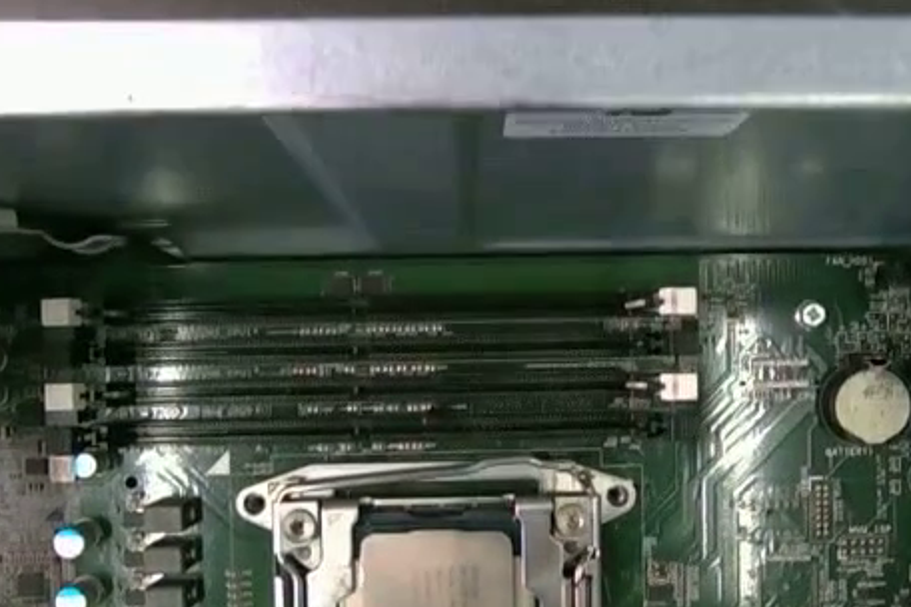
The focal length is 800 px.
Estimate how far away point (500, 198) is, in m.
0.142
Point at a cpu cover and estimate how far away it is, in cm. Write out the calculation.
Location: (308, 606)
Endpoints: (277, 605), (600, 595)
Apparent size = √((600 − 277)² + (605 − 595)²) = 323 px
Actual size ≈ 8.2 cm
Depth = focal length × actual size ÷ apparent size = 800 × 8.2 ÷ 323 = 20.3 cm
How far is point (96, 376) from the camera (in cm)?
19.1
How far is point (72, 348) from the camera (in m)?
0.187
